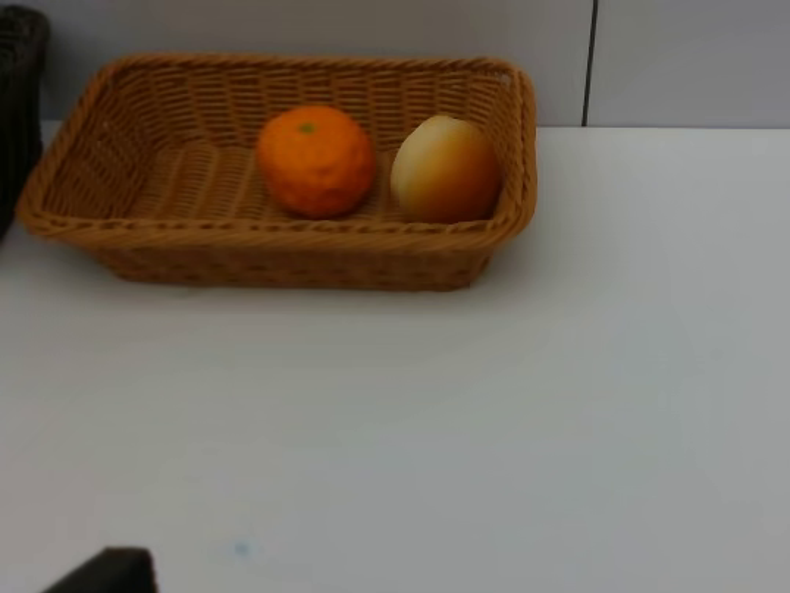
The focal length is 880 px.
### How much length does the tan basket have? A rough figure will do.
About 30cm.

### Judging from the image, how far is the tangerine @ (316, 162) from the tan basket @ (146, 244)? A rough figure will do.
About 12cm.

